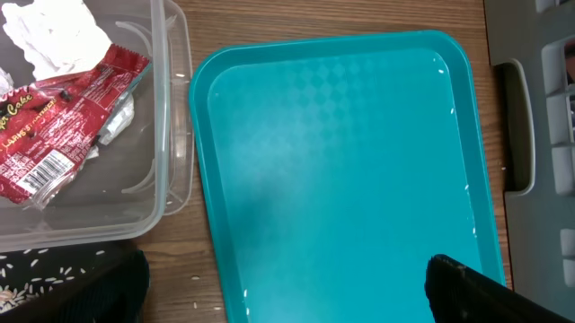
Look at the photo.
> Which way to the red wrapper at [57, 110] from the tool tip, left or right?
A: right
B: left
B
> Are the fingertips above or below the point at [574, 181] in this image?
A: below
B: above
A
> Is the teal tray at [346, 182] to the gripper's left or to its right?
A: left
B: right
B
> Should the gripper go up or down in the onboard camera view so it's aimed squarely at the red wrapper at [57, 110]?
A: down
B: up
B
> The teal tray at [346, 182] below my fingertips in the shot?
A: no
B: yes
A
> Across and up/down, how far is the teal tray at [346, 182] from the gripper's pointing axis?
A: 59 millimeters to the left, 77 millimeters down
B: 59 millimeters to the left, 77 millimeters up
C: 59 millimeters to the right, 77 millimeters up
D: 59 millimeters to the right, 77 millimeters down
D
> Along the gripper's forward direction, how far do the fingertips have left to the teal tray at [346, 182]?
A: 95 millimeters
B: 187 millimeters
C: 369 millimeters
B
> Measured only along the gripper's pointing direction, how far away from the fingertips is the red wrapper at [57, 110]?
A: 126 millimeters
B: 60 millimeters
A
